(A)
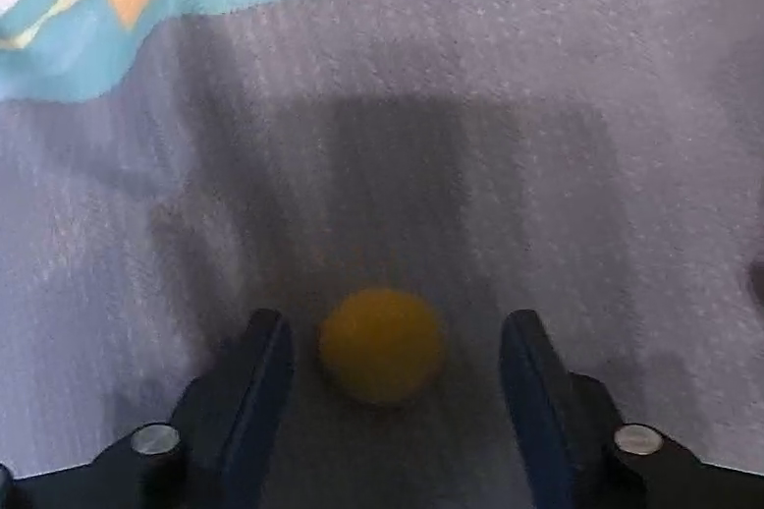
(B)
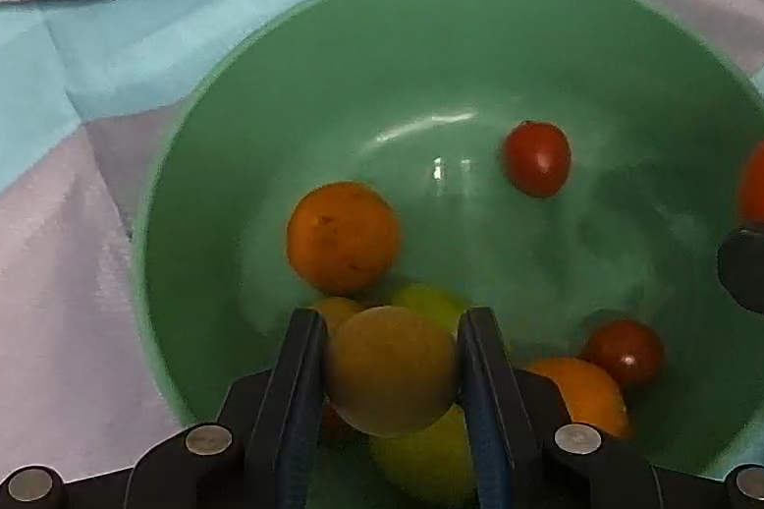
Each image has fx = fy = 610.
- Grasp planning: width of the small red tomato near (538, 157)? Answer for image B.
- Around 1.2 inches
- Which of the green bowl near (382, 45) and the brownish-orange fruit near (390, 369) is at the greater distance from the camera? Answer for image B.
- The green bowl
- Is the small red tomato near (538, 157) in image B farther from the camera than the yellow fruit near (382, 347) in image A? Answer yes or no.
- Yes
